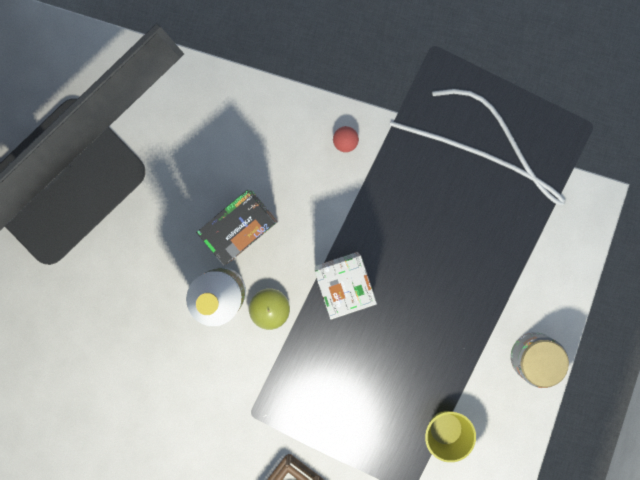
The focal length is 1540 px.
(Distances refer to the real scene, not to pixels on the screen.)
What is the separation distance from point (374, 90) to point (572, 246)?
2.407 feet

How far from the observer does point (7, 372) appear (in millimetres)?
2353

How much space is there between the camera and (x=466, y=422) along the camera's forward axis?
228.8cm

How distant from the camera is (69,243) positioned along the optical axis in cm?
233.9

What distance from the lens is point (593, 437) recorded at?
2973mm

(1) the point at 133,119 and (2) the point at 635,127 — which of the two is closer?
(1) the point at 133,119

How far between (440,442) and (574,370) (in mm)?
694

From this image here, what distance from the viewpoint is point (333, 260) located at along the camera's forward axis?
2323 mm

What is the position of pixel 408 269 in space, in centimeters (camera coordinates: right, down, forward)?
(13.5, 4.5, 234.9)

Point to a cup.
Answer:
(450, 437)

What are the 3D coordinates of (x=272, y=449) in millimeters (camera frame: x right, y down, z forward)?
(-73, 321, 2356)

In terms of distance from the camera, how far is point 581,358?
2.969m

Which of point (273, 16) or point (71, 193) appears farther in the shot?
point (273, 16)

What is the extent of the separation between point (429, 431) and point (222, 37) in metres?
0.997

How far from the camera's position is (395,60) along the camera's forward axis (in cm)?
295.7

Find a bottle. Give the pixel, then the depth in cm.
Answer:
(216,296), 207.3 cm

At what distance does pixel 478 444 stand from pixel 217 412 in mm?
403

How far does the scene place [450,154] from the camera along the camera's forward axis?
234.5cm
